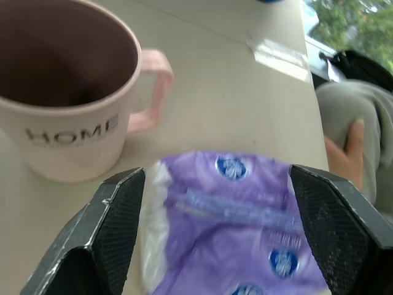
**Question:** How far does the camera sit from the spot at 240,168? I need it in mm.
**Answer:** 191 millimeters

**Question:** Say which is more distant from the camera: the purple-and-white packet seen at 233,215 or the spot at 288,69.
**Answer:** The spot at 288,69

**Question:** depth from camera for the spot at 39,136
I need it in mm.
**Answer:** 117 millimeters

**Question:** Would you say the spot at 121,276 is behind the spot at 212,43, depth-wise, from the camera's view? Return a boolean.
**Answer:** False

**Question:** Is it the case that the spot at 244,236 is closer to the camera than the spot at 103,279? Return a boolean.
**Answer:** False

**Question:** Checking: how far is the spot at 212,43 from the purple-and-white packet seen at 233,215? I need it in mm.
**Answer:** 231 millimeters

**Question:** I'm wondering how far the spot at 103,279 is from the spot at 244,236. I need it in mm.
**Answer:** 123 millimeters

